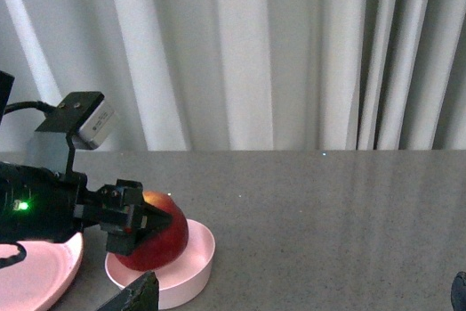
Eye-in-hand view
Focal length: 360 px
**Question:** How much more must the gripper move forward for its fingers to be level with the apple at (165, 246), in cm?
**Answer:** Close to 22.1 centimetres.

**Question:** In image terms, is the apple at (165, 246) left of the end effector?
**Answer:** yes

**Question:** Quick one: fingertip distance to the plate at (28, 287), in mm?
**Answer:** About 425 millimetres from the plate at (28, 287).

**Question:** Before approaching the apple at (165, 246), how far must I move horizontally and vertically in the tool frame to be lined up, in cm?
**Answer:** You'd move 12.4 centimetres left and 15.6 centimetres down.

